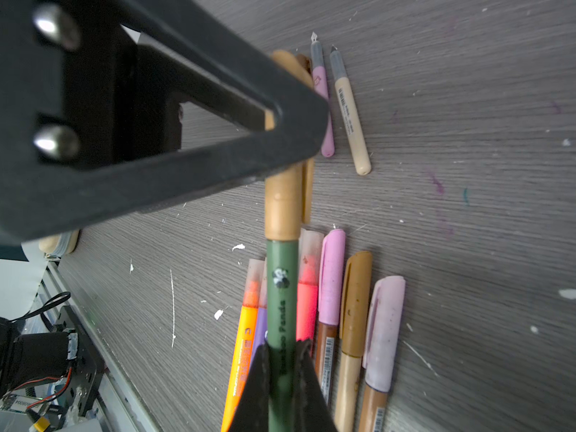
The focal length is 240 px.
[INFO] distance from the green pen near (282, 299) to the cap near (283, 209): 2.7 cm
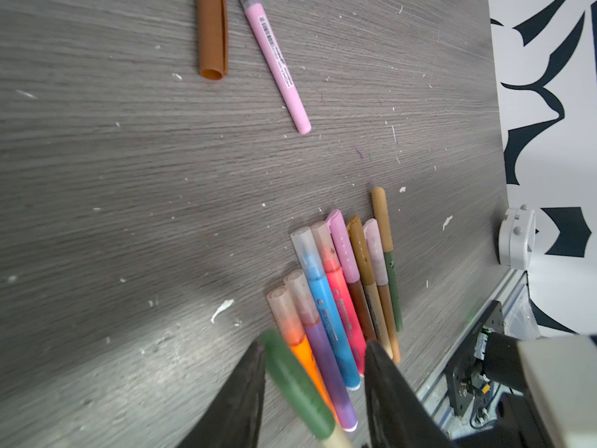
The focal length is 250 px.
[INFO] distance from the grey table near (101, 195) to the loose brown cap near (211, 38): 9.8 cm
